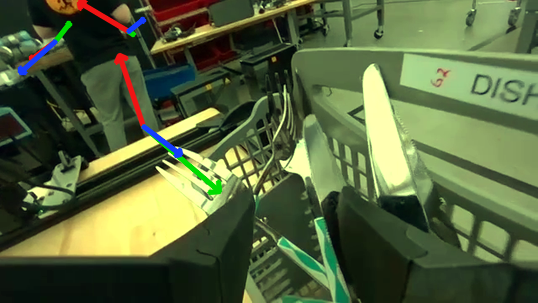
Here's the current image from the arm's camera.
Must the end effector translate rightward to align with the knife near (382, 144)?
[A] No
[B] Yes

[B]

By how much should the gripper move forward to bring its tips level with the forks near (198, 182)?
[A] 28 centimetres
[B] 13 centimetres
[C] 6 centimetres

[C]

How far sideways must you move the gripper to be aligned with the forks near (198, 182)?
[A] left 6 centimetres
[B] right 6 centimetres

[A]

